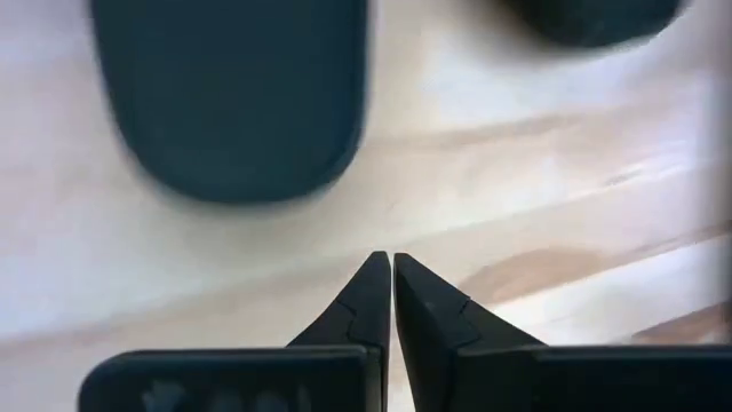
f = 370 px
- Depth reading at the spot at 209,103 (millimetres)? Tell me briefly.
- Approximately 135 mm.
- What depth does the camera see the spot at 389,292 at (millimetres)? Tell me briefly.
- About 78 mm.
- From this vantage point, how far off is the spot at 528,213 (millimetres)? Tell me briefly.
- Close to 175 mm.
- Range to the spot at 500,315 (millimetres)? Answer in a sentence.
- The camera is 185 mm from the spot at 500,315.
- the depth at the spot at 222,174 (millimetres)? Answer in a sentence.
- I'd say 141 mm.
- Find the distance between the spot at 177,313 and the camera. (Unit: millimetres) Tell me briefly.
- Depth: 146 mm.
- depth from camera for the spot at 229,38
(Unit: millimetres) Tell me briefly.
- 132 mm.
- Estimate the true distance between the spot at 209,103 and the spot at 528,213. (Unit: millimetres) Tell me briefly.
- About 145 mm, straight-line.
